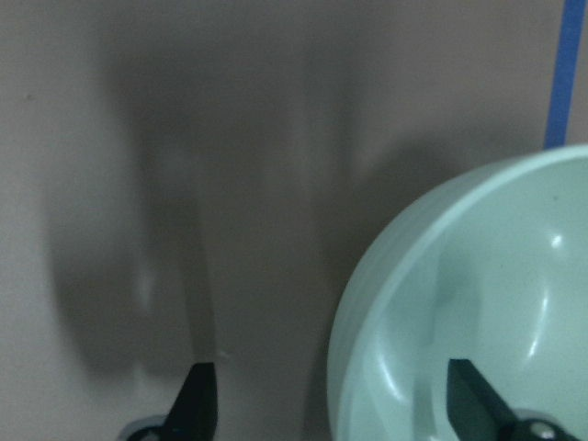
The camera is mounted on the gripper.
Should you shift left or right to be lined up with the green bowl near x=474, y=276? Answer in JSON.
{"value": "right"}

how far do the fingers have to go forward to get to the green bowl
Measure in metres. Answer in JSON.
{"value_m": 0.009}

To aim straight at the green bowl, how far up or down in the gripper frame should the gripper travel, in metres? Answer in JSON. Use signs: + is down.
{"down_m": -0.036}

